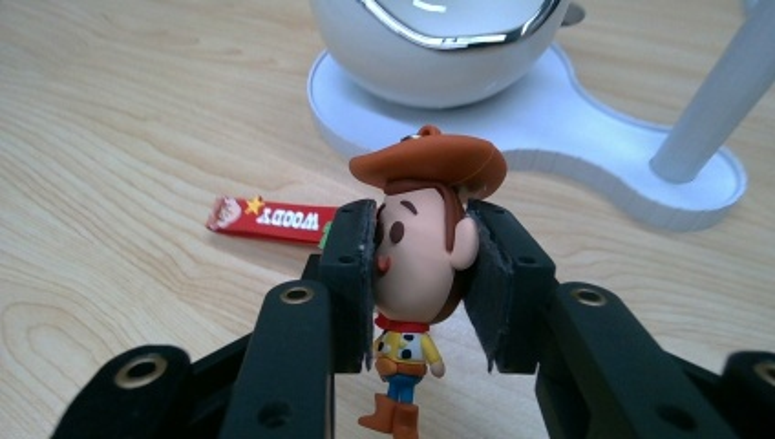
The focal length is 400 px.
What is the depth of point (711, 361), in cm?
14.9
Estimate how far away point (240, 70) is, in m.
0.30
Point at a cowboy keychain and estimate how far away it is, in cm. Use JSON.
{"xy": [439, 169], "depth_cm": 9.0}
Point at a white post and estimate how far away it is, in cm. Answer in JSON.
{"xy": [739, 81], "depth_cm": 14.8}
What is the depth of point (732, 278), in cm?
16.9
